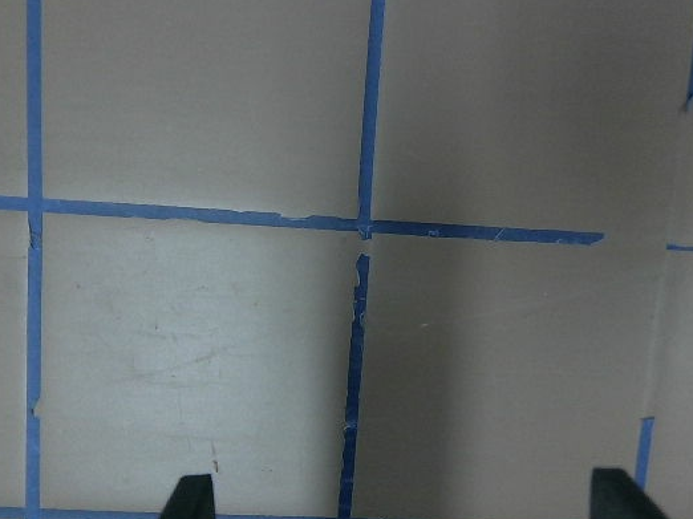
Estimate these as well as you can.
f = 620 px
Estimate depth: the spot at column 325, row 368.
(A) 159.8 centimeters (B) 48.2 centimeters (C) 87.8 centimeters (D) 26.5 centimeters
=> B
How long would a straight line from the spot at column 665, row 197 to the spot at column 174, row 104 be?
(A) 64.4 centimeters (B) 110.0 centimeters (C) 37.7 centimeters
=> C
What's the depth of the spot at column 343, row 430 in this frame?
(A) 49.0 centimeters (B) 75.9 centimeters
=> A
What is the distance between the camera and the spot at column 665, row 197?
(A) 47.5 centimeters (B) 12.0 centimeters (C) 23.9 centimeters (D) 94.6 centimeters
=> A
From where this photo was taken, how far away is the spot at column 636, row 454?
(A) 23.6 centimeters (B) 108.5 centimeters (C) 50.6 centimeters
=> C
